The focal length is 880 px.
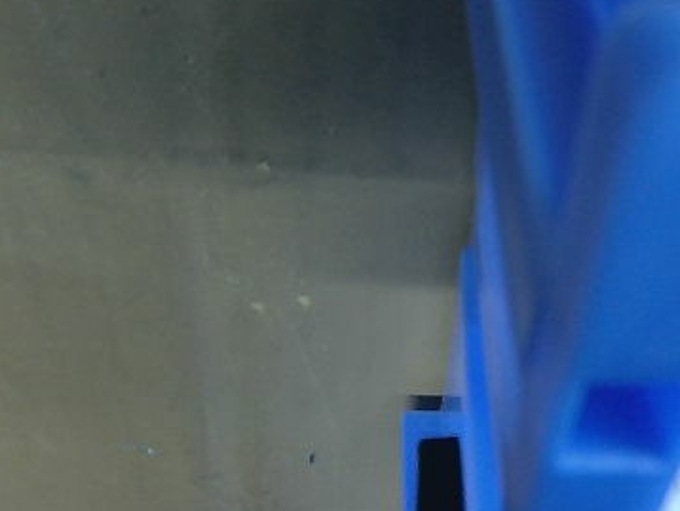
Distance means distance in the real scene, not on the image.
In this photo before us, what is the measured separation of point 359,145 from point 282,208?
0.030m

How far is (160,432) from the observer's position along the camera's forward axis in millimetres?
312

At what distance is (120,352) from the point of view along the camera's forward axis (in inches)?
11.19

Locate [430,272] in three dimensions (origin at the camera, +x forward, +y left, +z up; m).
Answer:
(0.252, -0.026, -0.005)

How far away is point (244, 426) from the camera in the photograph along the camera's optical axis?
1.009 ft

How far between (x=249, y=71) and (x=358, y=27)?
0.094 feet

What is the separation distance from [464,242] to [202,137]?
77 mm

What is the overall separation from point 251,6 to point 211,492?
0.202 m

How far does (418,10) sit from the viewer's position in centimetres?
19.6

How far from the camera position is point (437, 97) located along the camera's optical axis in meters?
0.212

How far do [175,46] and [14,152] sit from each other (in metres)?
0.056

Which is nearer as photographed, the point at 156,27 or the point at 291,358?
the point at 156,27

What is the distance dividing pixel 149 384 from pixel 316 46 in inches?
5.48

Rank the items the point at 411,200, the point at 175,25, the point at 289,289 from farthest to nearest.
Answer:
the point at 289,289 > the point at 411,200 > the point at 175,25

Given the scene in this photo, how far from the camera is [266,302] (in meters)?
0.265

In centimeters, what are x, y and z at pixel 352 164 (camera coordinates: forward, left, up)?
(22.8, -0.3, 2.4)

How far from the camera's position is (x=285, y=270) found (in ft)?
0.839

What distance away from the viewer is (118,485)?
13.24 inches

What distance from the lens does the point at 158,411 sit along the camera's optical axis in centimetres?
30.4

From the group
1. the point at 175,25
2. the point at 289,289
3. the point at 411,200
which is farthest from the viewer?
the point at 289,289

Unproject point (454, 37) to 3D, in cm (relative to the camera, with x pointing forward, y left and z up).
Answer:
(20.0, -2.7, 5.1)

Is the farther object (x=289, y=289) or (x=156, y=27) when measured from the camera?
(x=289, y=289)

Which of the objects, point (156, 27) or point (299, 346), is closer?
point (156, 27)
